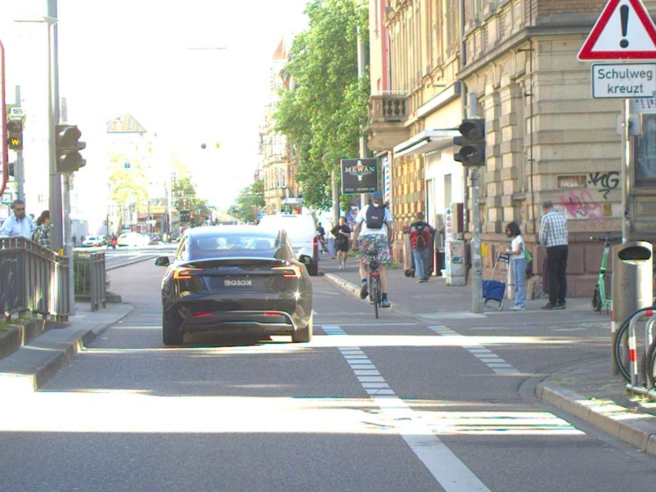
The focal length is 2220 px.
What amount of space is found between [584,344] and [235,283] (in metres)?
4.24

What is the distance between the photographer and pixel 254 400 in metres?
19.3

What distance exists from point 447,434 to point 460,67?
40218 millimetres

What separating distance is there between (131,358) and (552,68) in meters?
16.8

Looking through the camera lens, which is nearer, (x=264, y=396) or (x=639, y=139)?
(x=264, y=396)

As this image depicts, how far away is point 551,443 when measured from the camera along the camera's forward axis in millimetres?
15618

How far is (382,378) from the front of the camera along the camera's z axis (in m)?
21.8

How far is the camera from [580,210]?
127 ft

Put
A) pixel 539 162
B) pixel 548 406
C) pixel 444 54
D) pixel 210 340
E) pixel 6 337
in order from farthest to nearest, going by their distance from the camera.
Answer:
1. pixel 444 54
2. pixel 539 162
3. pixel 210 340
4. pixel 6 337
5. pixel 548 406

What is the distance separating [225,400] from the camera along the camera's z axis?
19.3m

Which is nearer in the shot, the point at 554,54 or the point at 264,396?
the point at 264,396

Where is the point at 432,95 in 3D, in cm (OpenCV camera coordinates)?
(305, -436, 6495)

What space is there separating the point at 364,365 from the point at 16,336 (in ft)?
12.6

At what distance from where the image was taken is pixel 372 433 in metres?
16.3

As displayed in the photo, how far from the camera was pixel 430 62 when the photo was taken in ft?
219

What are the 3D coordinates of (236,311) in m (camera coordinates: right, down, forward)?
(-1.09, 0.77, 26.10)

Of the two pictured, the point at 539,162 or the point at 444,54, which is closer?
the point at 539,162

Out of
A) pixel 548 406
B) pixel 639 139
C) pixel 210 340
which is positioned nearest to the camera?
pixel 548 406

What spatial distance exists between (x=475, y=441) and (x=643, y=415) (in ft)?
5.47

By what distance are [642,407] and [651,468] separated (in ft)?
10.9

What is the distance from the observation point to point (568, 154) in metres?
38.9

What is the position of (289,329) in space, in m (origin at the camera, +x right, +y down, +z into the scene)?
(-0.46, 0.98, 26.30)

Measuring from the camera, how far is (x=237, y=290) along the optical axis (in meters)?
26.0
